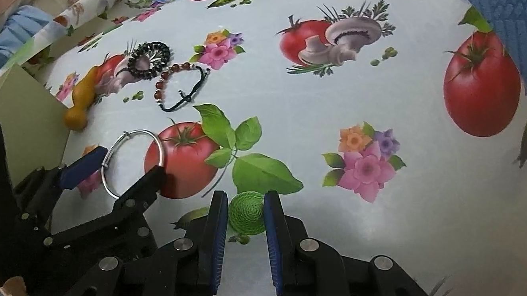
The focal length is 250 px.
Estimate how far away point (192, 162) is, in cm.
19.0
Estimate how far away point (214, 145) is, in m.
0.19
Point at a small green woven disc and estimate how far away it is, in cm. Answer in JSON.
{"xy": [247, 213], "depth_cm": 12.1}
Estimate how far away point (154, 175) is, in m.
0.17
